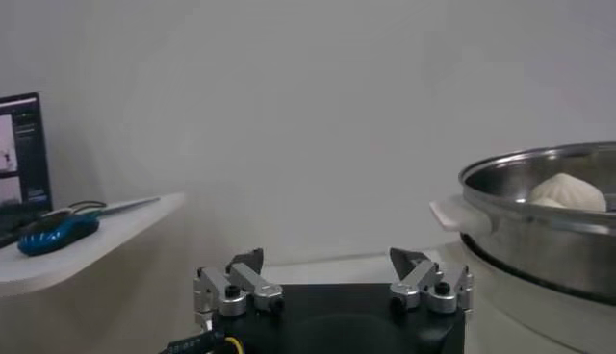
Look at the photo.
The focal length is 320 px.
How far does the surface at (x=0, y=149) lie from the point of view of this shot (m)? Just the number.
0.678
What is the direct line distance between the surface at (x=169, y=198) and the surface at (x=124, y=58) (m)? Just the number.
0.336
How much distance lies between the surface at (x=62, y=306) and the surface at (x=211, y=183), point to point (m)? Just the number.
0.572
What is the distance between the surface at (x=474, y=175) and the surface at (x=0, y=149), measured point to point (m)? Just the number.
0.920
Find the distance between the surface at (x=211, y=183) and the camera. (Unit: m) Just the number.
0.725
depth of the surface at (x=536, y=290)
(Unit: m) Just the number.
0.280
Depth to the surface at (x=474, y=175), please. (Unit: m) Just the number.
0.413
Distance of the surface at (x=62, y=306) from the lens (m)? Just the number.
0.853
